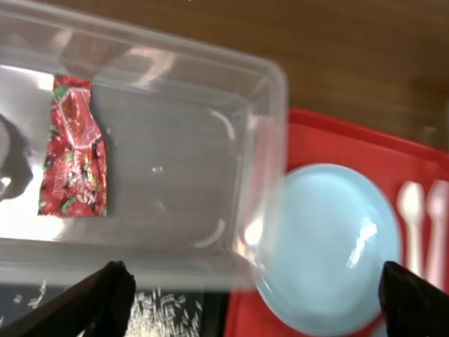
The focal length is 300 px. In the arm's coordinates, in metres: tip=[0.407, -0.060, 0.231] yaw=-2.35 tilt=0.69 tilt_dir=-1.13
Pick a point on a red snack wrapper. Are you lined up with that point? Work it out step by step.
Red snack wrapper: at (75, 149)
Going straight down, the gripper lands at: (195, 240)
Offset right in the picture ≈ -0.115 m
Offset up in the picture ≈ 0.084 m
Picture right, in the arm's axes = (cos(yaw), sin(yaw)) = (cos(-2.35), sin(-2.35)) = (-0.703, -0.711)
Picture up, in the arm's axes = (-sin(yaw), cos(yaw)) = (0.711, -0.703)
Move = offset right × picture right + offset up × picture up = -0.115 × (-0.703, -0.711) + 0.084 × (0.711, -0.703) = (0.141, 0.023) m
Goal = tip + move = (0.407, -0.060) + (0.141, 0.023) = (0.548, -0.037) m
Length of the move = √(0.141² + 0.023²) = 0.143 m
Lined up (within 0.02 m)? 0.143 ≥ 0.02, so no
